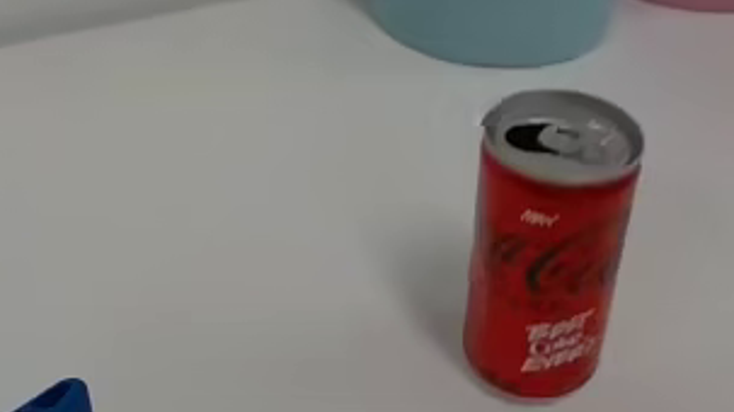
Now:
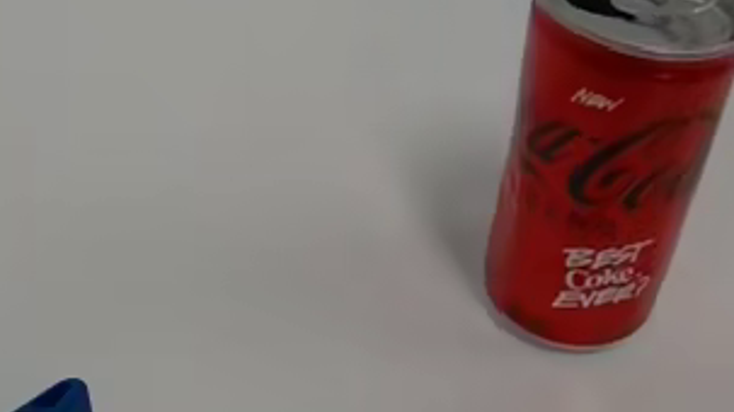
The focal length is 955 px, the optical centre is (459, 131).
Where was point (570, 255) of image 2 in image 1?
[531, 331]
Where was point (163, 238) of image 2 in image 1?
[201, 357]
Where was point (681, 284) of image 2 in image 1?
[618, 336]
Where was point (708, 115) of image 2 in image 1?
[621, 215]
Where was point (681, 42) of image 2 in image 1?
[595, 166]
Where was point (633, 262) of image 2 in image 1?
[580, 329]
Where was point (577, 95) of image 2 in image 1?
[524, 215]
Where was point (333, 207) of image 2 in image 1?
[333, 311]
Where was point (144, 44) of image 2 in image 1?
[145, 189]
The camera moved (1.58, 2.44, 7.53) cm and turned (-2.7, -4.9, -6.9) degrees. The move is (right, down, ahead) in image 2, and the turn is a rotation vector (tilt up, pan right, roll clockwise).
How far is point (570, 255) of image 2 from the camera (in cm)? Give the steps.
In image 1: (531, 331)
Lens distortion: small
Corrected for the turn = (531, 331) rotated by (2.7, 4.9, 6.9) degrees = (591, 298)
Parallax in y = 298 − 255 = 43 px
Pixels from centre = 298 − 131 = 167 px
Depth = (focal length × move down − pixels from centre × move ahead) / parallax = (955 × 2.44 − 167 × 7.53) / 43 = (2330.2 − 1257.51) / 43 = 1072.69 / 43 = 24.9 cm
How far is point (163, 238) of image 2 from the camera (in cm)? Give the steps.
In image 1: (201, 357)
Lens distortion: small
Corrected for the turn = (201, 357) rotated by (2.7, 4.9, 6.9) degrees = (267, 279)
Parallax in x = 267 − 163 = 104 px
Pixels from centre = 267 − 459 = -192 px
Depth = (focal length × move right − pixels from centre × move ahead) / parallax = (955 × 1.58 − (-192) × 7.53) / 104 = (1508.9 − (-1445.76)) / 104 = 2954.66 / 104 = 28.4 cm
